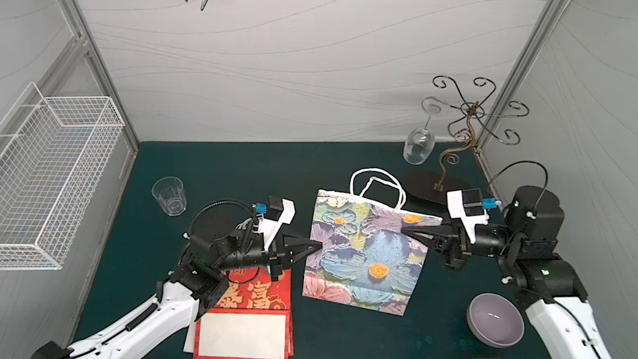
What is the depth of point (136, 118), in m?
1.183
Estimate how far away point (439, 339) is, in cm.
83.4
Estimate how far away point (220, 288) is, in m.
0.600
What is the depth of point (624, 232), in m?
0.735
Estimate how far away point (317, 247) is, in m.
0.674
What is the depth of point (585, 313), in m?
0.477
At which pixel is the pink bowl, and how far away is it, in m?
(493, 319), 0.846 m
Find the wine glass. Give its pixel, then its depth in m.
(418, 144), 0.948 m
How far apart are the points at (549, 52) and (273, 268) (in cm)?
91.6
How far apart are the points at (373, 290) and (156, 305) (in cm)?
40.7
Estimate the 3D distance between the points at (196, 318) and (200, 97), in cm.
73.8
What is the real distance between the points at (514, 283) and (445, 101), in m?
0.501
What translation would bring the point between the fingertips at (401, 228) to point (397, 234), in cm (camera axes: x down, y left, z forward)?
1.2, 0.3, 1.7
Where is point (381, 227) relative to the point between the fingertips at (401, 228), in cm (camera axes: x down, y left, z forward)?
0.0, 3.2, 1.1
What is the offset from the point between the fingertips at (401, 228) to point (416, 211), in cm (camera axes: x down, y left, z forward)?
-3.3, -1.3, -3.4
